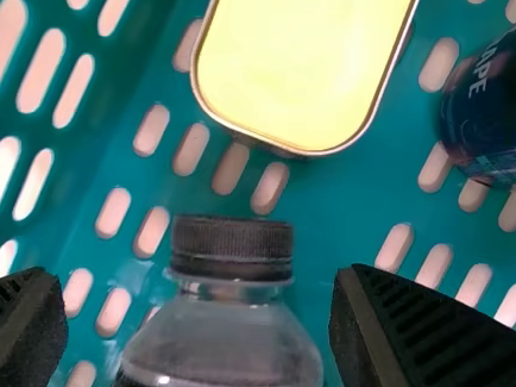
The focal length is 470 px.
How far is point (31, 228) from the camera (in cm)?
16.6
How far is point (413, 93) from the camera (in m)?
0.18
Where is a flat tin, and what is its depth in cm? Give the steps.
Pixel: (314, 49)
Edges: (209, 3), (393, 68)
Apparent size = sqrt((393 - 209)**2 + (68 - 3)**2) = 195 px
Real size ~ 5.7 cm
Distance = focal length * real size / apparent size = 470 * 5.7 / 195 = 13.7 cm
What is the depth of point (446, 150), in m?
0.18
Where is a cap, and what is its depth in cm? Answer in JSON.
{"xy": [231, 249], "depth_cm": 13.1}
